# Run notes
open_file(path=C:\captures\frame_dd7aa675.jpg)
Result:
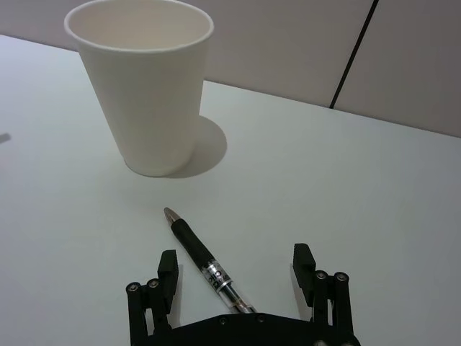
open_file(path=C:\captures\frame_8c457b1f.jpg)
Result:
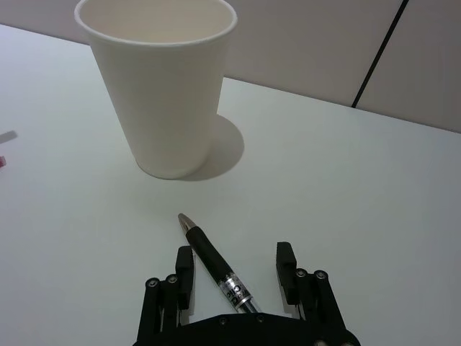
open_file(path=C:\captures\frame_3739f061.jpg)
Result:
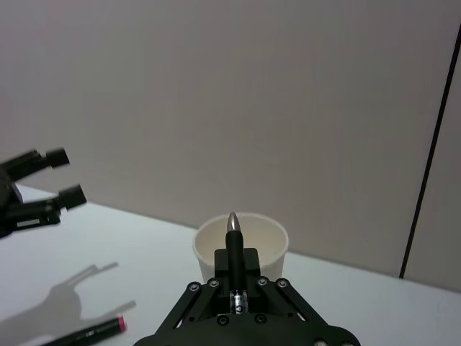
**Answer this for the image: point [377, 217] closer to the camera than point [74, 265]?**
yes

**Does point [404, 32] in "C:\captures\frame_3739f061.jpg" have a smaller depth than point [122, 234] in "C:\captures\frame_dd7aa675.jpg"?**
no

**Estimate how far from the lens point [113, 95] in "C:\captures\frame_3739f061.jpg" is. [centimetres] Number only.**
46

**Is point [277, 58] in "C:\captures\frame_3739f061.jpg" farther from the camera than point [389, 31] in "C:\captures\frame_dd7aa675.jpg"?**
yes

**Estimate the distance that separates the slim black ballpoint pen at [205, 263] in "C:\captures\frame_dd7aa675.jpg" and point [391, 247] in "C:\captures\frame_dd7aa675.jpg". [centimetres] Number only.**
15

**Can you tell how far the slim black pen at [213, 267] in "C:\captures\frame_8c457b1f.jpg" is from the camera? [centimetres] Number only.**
18

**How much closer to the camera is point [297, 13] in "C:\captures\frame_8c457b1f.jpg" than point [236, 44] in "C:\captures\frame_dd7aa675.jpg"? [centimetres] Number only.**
5

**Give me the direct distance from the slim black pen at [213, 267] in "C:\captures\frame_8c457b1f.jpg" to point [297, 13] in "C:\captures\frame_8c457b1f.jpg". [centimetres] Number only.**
24

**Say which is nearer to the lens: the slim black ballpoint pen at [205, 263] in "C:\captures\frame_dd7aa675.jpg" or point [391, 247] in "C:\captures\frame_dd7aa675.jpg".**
slim black ballpoint pen at [205, 263] in "C:\captures\frame_dd7aa675.jpg"

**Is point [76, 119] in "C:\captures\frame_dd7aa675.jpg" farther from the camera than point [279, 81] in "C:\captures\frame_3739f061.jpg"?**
no

